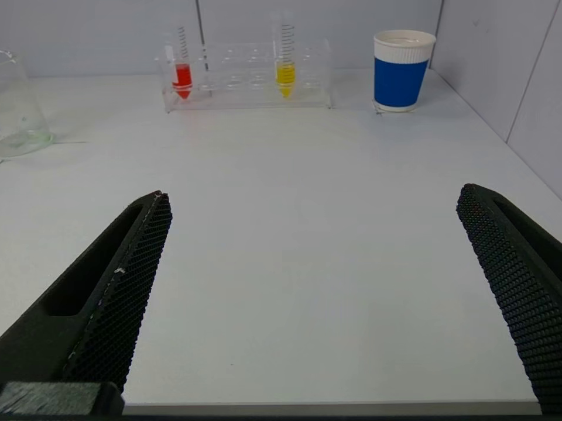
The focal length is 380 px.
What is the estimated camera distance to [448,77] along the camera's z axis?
1.946 ft

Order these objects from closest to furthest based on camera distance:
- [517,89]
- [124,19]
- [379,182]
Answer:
1. [379,182]
2. [517,89]
3. [124,19]

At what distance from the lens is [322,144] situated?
44.6 cm

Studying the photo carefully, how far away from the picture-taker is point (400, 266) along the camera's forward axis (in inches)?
11.28

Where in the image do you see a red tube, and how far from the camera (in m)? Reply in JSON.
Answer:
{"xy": [182, 76], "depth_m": 0.530}

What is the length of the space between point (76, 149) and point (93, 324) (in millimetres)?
445

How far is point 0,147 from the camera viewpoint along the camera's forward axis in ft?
1.439

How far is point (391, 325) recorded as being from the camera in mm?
245

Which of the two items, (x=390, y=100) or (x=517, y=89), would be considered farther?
(x=390, y=100)

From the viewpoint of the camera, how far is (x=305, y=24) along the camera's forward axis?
0.637 meters

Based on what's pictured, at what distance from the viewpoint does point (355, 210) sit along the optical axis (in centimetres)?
34.3

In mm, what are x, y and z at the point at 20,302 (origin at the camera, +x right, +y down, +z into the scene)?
(-186, 66, 271)

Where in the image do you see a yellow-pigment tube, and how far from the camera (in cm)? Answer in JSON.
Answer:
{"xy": [286, 76], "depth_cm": 52.7}

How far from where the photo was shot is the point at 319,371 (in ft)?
0.725

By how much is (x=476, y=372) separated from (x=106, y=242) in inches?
8.47

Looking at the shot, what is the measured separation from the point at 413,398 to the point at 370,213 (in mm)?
167

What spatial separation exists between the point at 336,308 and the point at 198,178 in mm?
210

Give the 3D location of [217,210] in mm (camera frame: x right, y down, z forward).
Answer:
(-58, 0, 350)

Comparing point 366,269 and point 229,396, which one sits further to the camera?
point 366,269
